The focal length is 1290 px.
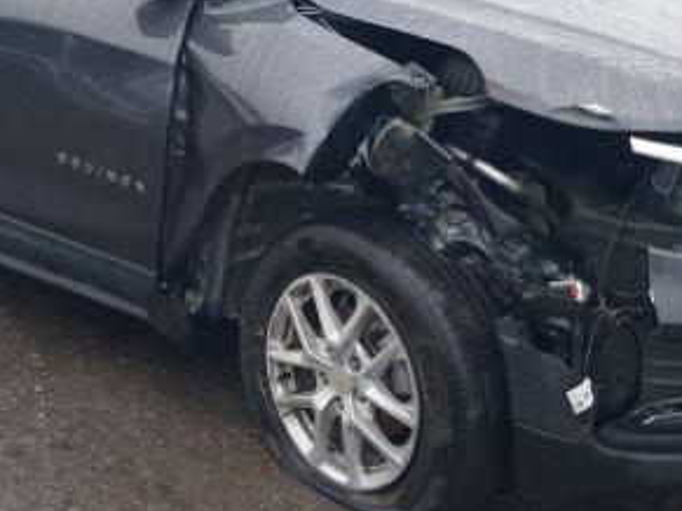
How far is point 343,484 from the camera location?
3.30m

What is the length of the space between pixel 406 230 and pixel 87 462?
112 cm

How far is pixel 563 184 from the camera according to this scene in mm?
3063

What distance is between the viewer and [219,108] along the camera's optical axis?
329 cm

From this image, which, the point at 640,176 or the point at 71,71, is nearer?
the point at 640,176

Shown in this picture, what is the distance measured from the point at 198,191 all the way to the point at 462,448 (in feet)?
3.17

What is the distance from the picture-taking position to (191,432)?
370 cm

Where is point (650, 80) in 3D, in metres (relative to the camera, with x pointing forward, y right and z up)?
(2.93, 0.69, 0.39)

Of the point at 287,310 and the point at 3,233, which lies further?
the point at 3,233

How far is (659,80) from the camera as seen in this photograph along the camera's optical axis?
2936mm

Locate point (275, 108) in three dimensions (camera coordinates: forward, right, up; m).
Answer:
(3.16, -0.16, 0.36)

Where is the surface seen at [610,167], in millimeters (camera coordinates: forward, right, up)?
(3058, 628, 207)

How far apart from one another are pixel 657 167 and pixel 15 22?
189cm

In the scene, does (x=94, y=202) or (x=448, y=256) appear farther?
(x=94, y=202)

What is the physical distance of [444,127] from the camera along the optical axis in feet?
10.4

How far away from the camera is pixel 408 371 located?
310cm

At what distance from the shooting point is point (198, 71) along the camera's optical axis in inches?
131

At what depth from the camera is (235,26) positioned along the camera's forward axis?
3.31 metres

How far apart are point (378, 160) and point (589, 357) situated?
2.16 feet

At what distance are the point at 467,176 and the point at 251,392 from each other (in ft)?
2.84

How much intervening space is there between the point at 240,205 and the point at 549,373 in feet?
3.14
